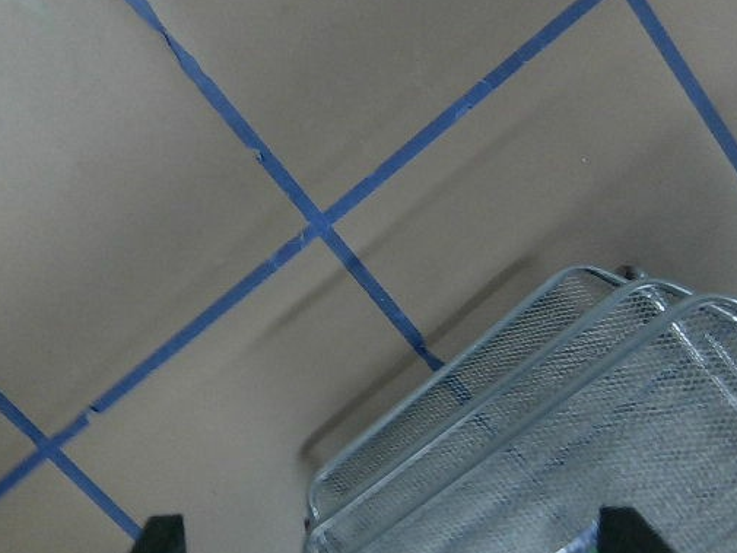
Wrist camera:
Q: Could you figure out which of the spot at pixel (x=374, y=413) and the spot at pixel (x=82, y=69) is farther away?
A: the spot at pixel (x=374, y=413)
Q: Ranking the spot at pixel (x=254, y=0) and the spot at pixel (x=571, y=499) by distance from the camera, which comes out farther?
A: the spot at pixel (x=571, y=499)
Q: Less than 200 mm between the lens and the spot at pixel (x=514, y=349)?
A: no
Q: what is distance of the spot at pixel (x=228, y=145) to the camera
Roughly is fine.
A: approx. 423 mm
